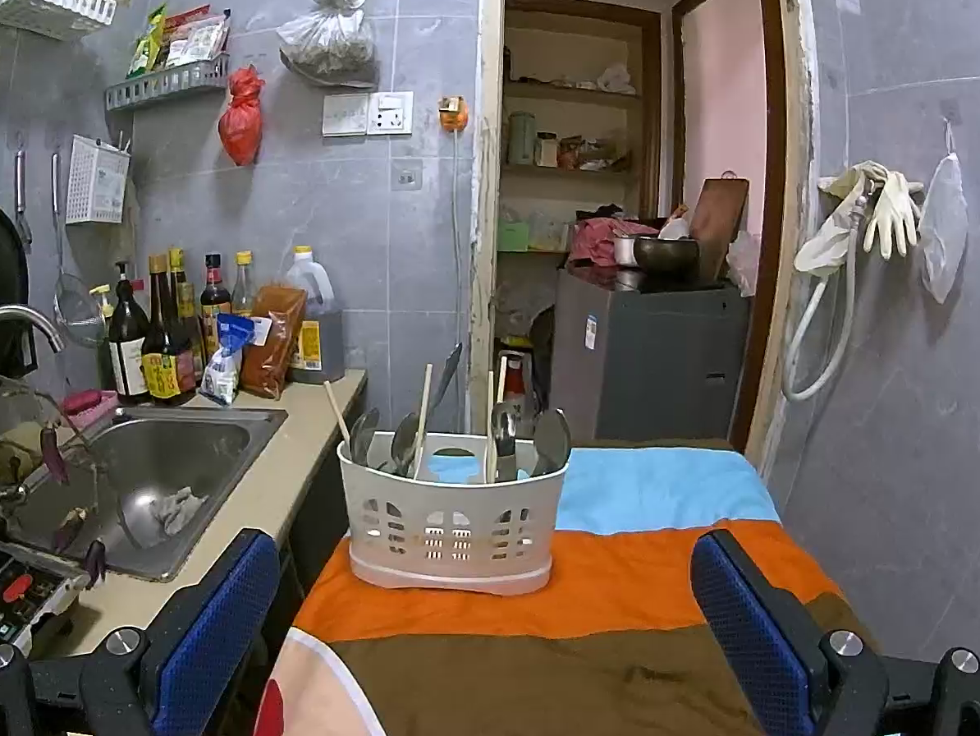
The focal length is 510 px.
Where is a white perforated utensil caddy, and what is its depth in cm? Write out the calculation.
Pixel: (446, 535)
Endpoints: (347, 506), (555, 519)
Apparent size = sqrt((555 - 347)**2 + (519 - 506)**2) = 208 px
Real size ~ 17.7 cm
Depth = focal length * real size / apparent size = 510 * 17.7 / 208 = 43.4 cm
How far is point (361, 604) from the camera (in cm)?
40.6
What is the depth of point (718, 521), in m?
0.535
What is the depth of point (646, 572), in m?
0.458
